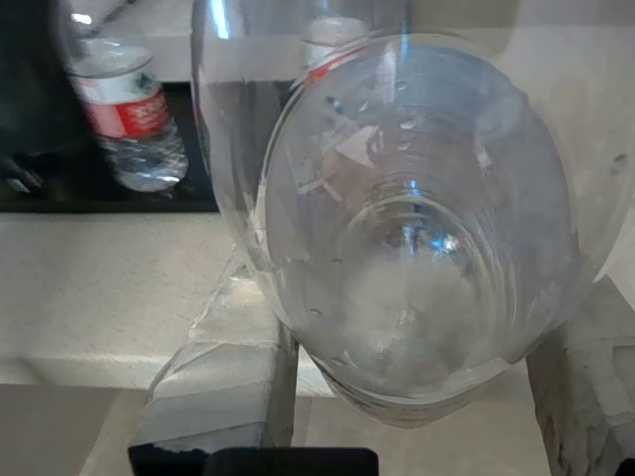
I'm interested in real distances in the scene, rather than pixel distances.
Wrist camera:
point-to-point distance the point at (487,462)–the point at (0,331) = 92.1 centimeters.
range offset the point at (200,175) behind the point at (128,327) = 12.6 centimeters.
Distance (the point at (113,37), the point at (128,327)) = 23.3 centimeters.
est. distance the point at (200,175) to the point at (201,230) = 8.2 centimeters.
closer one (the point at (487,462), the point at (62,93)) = The point at (62,93).
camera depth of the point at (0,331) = 39.0 centimeters.
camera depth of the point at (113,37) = 41.9 centimeters.
